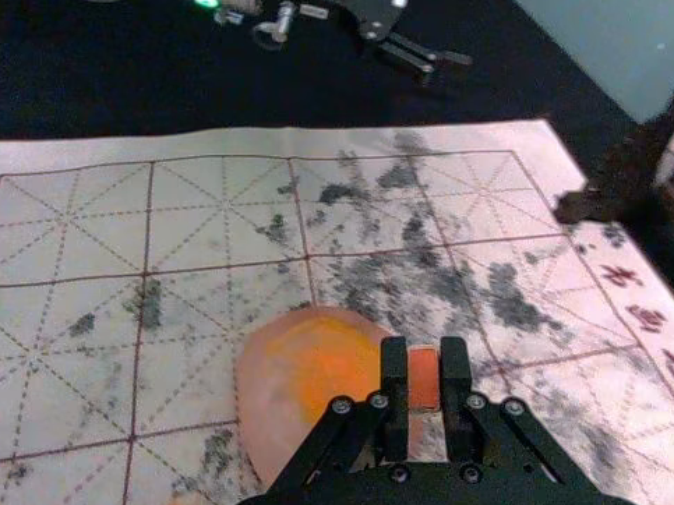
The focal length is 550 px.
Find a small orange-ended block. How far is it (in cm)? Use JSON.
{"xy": [423, 357], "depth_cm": 16.0}
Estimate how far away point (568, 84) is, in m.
0.595
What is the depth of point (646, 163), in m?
0.388
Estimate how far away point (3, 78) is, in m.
0.451
